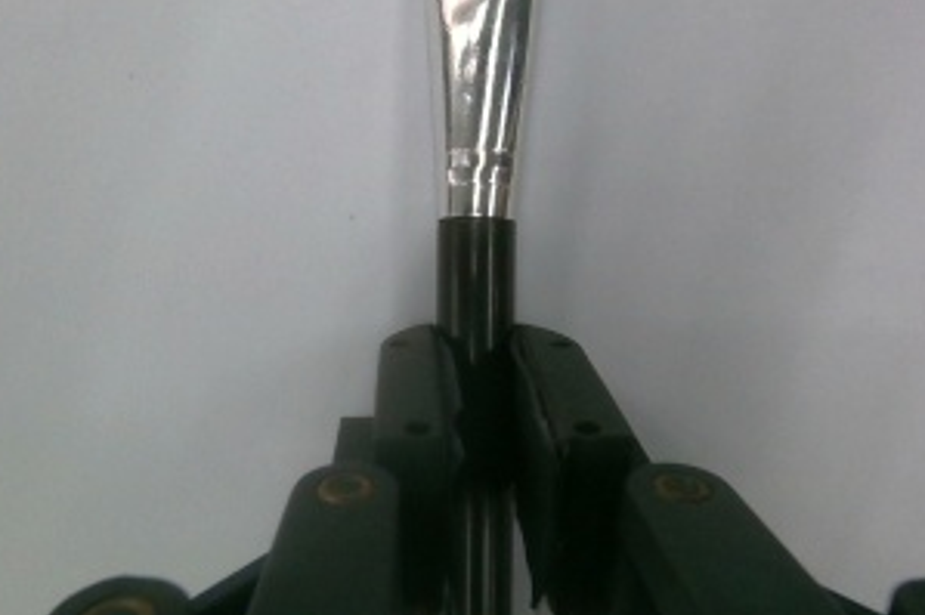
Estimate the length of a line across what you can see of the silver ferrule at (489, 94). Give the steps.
Actual size ≈ 1.2 cm
Endpoints: (437, 94), (521, 94)
Apparent size = 521 − 437 = 84 px
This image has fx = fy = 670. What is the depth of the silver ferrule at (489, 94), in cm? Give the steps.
Distance = focal length × actual size / apparent size = 670 × 1.2 / 84 = 9.6 cm
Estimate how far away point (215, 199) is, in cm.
10.8
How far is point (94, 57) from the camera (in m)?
0.107
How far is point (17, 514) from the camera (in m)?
0.110
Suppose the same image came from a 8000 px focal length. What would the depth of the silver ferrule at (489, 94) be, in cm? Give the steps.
Distance = focal length × actual size / apparent size = 8000 × 1.2 / 84 = 114.3 cm
